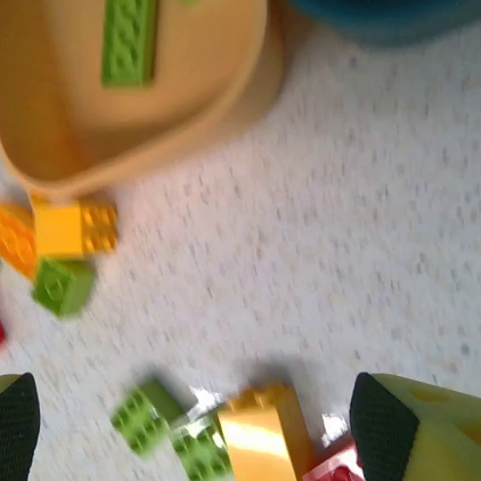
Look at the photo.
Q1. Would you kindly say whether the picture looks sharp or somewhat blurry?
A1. Somewhat blurry

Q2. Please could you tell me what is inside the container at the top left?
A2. A green toy brick

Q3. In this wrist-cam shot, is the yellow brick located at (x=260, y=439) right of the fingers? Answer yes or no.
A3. yes

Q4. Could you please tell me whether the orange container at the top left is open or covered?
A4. Open

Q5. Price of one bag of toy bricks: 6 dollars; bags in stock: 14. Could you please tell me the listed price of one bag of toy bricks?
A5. One bag of toy bricks is listed at 6 dollars.

